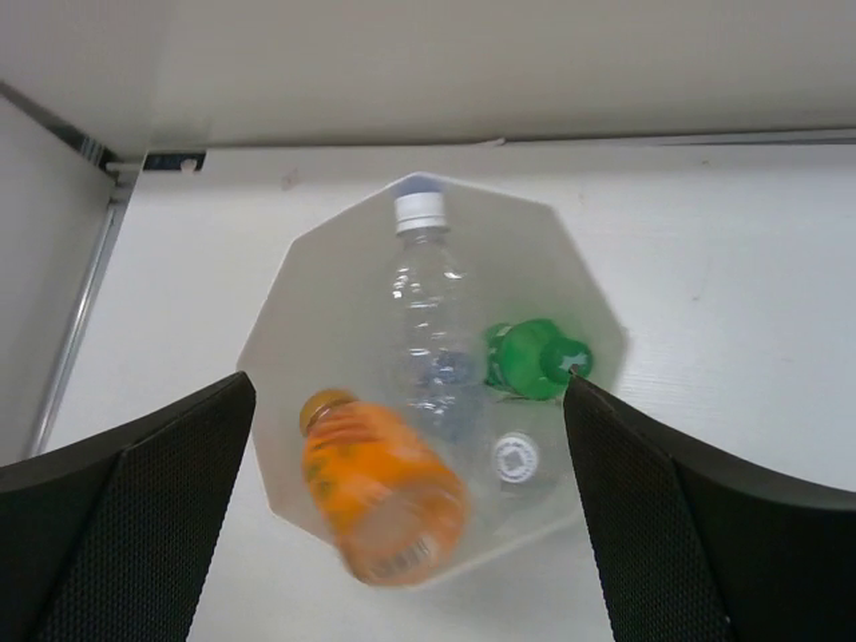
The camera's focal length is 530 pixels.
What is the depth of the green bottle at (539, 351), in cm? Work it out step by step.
Physical size ~ 5.6 cm
Edge pixels: (539, 318), (539, 400)
Size in the image = 400 - 318 = 82 px
Distance = focal length * physical size / size in the image = 530 * 5.6 / 82 = 36.2 cm
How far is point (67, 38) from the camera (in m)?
0.577
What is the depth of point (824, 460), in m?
0.454
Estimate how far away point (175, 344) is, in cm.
67.7
